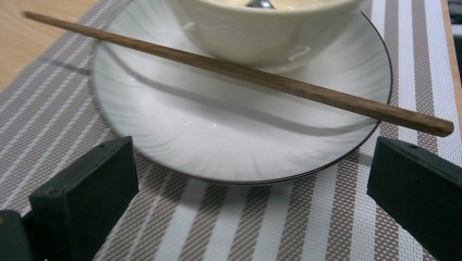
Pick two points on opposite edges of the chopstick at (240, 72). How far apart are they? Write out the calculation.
Real span ≈ 25.7 cm
Edges: (23, 13), (452, 130)
Apparent span = √((452 − 23)² + (130 − 13)²) = 445 px
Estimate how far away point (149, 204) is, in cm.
12.8
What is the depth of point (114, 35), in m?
0.141
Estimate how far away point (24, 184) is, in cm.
13.4
